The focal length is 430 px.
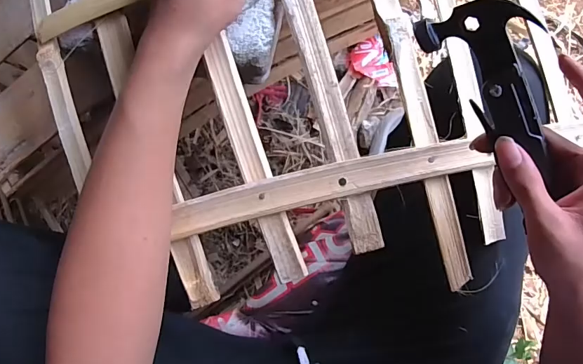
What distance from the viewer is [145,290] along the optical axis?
26.9 centimetres

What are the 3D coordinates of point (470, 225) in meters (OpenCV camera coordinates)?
(0.145, 0.033, 0.328)

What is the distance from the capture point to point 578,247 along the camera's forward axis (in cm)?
21.0

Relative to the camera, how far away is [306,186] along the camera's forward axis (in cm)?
32.0

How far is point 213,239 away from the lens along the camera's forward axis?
2.505 feet

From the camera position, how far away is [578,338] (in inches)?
9.11

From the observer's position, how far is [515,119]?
0.23 meters

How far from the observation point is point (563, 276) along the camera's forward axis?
22.1 cm

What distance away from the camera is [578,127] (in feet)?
2.70

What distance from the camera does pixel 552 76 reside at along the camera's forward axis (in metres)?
0.82

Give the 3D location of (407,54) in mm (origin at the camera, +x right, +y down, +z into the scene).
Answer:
(88, -103, 323)

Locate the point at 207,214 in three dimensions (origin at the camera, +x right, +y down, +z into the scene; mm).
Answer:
(-63, 23, 320)
